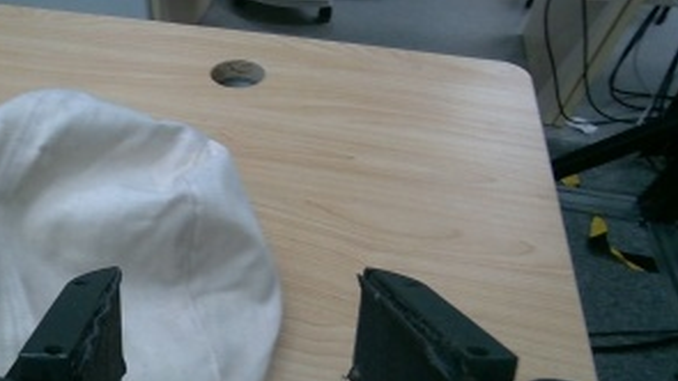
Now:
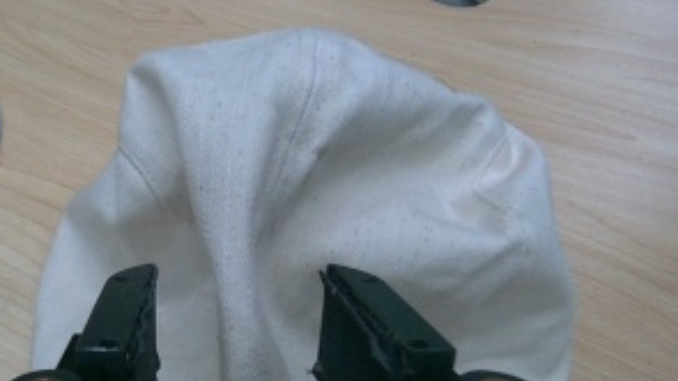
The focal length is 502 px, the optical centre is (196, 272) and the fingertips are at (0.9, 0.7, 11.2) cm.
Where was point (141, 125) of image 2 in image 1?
out of view
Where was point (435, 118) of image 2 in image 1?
[140, 133]
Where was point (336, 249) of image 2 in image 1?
[68, 210]
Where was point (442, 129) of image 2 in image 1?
[150, 141]
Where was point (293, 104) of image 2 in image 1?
[18, 121]
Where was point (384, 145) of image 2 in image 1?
[106, 151]
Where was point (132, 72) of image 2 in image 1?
out of view
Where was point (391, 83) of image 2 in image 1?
[97, 112]
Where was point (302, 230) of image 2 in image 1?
[47, 202]
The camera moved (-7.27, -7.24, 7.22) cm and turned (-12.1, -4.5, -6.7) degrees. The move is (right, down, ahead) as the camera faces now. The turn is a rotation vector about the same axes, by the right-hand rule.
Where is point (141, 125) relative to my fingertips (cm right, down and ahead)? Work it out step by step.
Same point in image 1: out of view, so can't triangulate
Estimated depth ~ 15.2 cm
Right of the camera = (x - centre x) * depth / focal length = (141 - 196) * 15.2 / 502 = -1.7 cm
Down from the camera = (y - centre y) * depth / focal length = (125 - 272) * 15.2 / 502 = -4.5 cm
Offset = (right, down, depth) - fingertips = (-1.7, -4.5, 15.2) - (0.9, 0.7, 11.2) = (-2.6, -5.2, 4.0) cm
Is that point where the fingertips would close? no
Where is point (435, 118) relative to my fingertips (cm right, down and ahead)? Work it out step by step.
Same point in image 1: (140, 133)
Lens distortion: small
Corrected for the turn = (140, 133) rotated by (12.1, 4.5, 6.7) degrees = (201, 7)
Parallax in x = 201 - 435 = -234 px
Pixels from centre = 201 - 196 = 5 px
Depth = (focal length * move right - pixels from centre * move ahead) / parallax = (502 * (-7.27) - 5 * 7.22) / (-234) = (-3649.54 - 36.1) / (-234) = -3685.64 / (-234) = 15.8 cm
Right of the camera = (x - centre x) * depth / focal length = (435 - 196) * 15.8 / 502 = 7.5 cm
Down from the camera = (y - centre y) * depth / focal length = (118 - 272) * 15.8 / 502 = -4.8 cm
Offset = (right, down, depth) - fingertips = (7.5, -4.8, 15.8) - (0.9, 0.7, 11.2) = (6.6, -5.5, 4.6) cm
Is that point where the fingertips would close? no
